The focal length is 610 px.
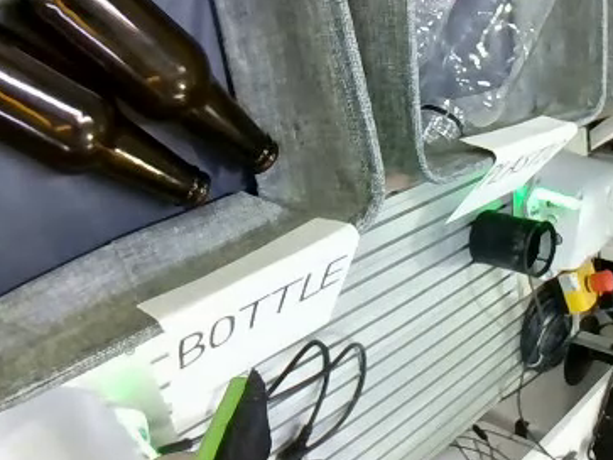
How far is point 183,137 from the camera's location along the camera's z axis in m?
0.40

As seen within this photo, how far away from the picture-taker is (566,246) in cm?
87.4

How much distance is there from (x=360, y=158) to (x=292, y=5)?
0.11 meters

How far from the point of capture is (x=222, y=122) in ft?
1.22

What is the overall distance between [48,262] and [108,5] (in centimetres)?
15.9

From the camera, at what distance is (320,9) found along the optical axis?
0.35m

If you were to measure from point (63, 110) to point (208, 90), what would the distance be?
88 mm

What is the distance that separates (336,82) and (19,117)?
0.19 metres

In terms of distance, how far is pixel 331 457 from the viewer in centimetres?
68.5

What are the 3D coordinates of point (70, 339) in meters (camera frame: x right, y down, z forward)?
(-0.127, 0.056, 0.307)

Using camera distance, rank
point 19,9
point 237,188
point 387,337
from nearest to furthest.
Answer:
point 19,9, point 237,188, point 387,337

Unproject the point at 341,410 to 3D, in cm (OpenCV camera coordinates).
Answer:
(3.8, 20.5, 68.0)

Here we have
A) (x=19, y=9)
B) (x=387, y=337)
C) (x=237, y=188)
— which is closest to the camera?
(x=19, y=9)

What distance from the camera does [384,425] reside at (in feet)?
2.42

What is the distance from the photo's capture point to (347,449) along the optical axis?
700 millimetres

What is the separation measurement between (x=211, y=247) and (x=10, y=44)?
175 millimetres

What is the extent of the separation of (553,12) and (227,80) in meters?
0.36

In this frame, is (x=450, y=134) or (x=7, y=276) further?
(x=450, y=134)

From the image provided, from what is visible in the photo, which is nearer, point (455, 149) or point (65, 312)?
point (65, 312)

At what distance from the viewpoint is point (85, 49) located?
1.052 feet

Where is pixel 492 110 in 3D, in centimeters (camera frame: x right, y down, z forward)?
(17.8, -11.7, 56.6)

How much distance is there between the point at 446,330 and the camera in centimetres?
79.7

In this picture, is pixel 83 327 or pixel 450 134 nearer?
pixel 83 327
